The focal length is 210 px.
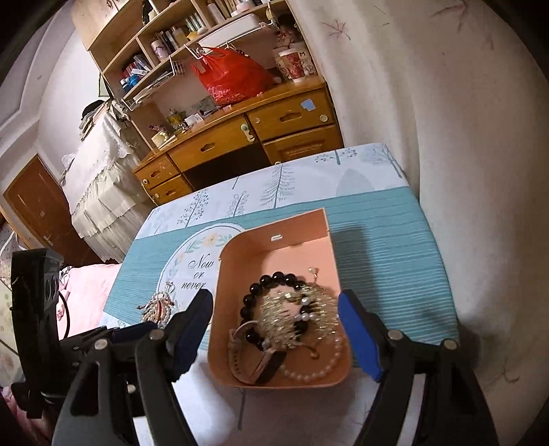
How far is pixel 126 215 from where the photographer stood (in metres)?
1.228

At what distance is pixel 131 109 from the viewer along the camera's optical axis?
0.905 m

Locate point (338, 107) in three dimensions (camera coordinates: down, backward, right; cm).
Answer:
(-31.4, -42.8, 15.3)

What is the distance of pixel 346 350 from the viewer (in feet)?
0.522

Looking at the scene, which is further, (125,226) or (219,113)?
(125,226)

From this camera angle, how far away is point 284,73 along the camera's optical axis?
88.5 centimetres

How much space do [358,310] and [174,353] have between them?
84 millimetres

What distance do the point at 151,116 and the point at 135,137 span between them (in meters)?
0.193

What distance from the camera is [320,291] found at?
0.671ft

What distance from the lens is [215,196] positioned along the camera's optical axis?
0.446 m

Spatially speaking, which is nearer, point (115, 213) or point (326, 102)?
point (326, 102)

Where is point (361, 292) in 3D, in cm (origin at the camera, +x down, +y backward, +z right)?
(5.8, -19.8, 8.8)

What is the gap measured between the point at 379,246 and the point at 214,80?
98.3 centimetres

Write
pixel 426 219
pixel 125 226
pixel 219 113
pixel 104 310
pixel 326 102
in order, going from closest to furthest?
pixel 426 219
pixel 104 310
pixel 326 102
pixel 219 113
pixel 125 226

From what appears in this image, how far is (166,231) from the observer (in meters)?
0.446

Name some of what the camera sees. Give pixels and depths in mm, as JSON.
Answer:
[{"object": "pink box", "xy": [275, 240], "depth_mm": 260}]

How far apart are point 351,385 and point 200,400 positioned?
169 mm

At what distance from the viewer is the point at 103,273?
30.45 inches
